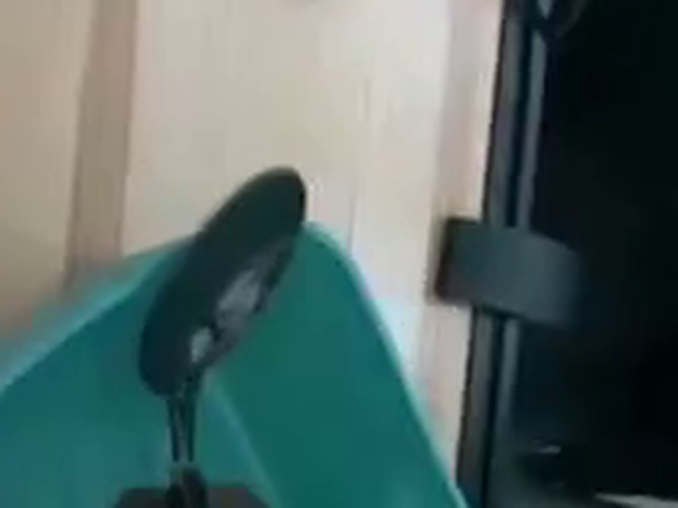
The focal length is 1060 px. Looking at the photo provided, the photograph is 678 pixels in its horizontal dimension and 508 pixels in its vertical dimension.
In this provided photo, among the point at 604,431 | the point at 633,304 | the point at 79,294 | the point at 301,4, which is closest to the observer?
the point at 79,294

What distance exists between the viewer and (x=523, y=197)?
0.363 meters

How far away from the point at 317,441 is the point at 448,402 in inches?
3.25

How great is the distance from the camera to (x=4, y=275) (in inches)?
9.58

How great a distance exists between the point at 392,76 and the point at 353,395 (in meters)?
0.109

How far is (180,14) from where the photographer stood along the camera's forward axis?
27.8 centimetres

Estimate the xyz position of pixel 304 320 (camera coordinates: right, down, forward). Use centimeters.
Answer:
(-0.9, 1.6, 25.6)

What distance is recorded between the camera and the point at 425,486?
25.9 cm

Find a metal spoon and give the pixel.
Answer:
(226, 294)

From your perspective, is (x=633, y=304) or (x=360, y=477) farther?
(x=633, y=304)

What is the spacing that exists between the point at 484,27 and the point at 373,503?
0.160 metres

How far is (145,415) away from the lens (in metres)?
0.260

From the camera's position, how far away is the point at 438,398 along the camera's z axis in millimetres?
339

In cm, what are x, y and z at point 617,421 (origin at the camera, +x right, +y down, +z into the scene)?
(19.9, 12.5, 83.0)

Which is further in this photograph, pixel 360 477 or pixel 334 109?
pixel 334 109

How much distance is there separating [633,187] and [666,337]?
115 millimetres

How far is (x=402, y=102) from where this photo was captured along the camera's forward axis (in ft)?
1.080

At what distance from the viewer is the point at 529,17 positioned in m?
0.365
